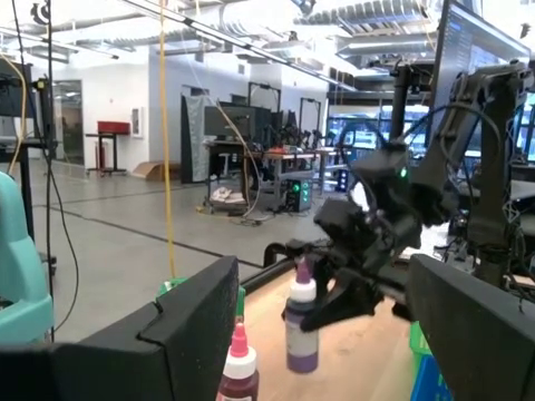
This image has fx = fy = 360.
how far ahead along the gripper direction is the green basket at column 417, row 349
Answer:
Still 21.2 centimeters.
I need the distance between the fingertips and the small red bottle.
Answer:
The gap is 21.5 centimeters.
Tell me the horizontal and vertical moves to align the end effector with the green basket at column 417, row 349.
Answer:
Just 12.7 centimeters right and 22.2 centimeters down.
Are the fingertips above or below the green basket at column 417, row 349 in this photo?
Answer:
The fingertips appear above the green basket at column 417, row 349 in the photo.
